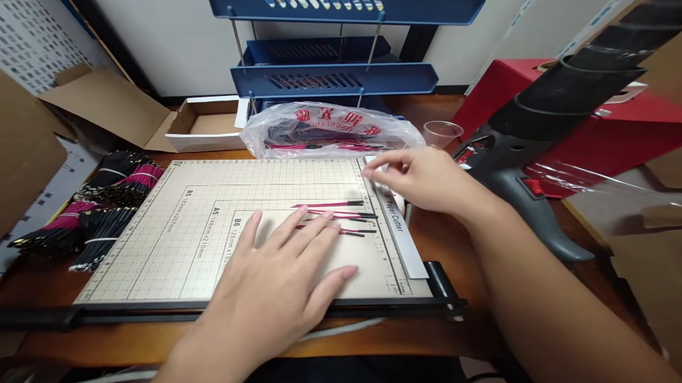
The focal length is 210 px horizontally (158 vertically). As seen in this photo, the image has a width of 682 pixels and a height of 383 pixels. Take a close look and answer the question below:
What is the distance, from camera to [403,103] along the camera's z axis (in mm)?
668

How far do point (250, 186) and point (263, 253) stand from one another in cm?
14.0

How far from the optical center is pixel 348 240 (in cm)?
23.7

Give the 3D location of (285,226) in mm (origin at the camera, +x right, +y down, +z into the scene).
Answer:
(-57, 47, 204)

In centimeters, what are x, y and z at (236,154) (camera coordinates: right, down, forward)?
(-21.0, -9.8, 38.6)

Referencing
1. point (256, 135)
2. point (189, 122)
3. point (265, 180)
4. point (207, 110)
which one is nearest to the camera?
point (265, 180)

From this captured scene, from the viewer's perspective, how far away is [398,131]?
1.253 ft

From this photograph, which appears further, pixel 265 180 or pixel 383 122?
pixel 383 122

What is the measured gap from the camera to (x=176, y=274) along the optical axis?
7.17 inches

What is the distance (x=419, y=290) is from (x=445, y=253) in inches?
3.78

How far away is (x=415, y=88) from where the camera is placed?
38.2 centimetres

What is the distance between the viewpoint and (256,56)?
1.499 ft

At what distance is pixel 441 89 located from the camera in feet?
2.29

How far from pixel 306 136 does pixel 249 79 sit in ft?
0.55

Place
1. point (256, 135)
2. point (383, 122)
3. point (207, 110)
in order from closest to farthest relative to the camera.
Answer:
point (256, 135) → point (383, 122) → point (207, 110)

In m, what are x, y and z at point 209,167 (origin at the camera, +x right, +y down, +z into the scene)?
(-0.204, -0.050, 0.292)

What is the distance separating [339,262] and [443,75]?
2.410ft

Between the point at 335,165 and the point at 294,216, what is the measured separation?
0.15 m

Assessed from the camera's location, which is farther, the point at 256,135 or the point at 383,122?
the point at 383,122

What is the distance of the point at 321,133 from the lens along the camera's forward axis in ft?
1.46

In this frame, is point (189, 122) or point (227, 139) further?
point (189, 122)

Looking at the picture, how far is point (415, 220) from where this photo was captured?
321 millimetres

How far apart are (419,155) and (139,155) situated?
43.3 centimetres
